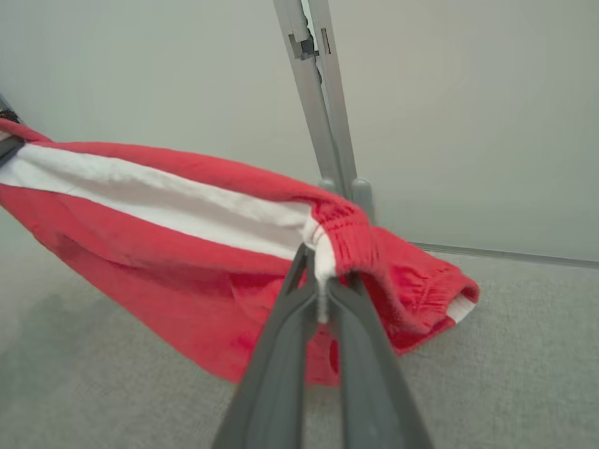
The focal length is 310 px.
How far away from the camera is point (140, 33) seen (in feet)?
1.809

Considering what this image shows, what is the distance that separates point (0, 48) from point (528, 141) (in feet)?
3.630

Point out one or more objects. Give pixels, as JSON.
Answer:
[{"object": "garment", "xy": [161, 249]}]

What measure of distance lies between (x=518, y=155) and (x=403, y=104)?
18.8 cm

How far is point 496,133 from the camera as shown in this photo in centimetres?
43.8

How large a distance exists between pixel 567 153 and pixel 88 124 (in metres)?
0.975

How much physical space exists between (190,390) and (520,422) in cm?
20.6

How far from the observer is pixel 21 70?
72.2 cm

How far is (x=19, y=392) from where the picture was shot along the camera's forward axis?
0.248 m

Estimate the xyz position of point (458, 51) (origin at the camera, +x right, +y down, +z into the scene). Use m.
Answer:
(0.210, -0.228, 0.392)

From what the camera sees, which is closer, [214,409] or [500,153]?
[214,409]

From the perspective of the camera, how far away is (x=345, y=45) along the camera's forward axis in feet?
1.445

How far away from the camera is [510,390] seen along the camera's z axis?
0.572 feet

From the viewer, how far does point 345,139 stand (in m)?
0.540

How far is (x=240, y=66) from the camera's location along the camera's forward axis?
1.714 feet

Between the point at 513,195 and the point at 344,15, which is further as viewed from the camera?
the point at 513,195

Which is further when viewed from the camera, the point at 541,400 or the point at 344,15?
the point at 344,15

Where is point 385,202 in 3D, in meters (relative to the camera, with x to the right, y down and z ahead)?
(0.168, -0.043, 0.593)
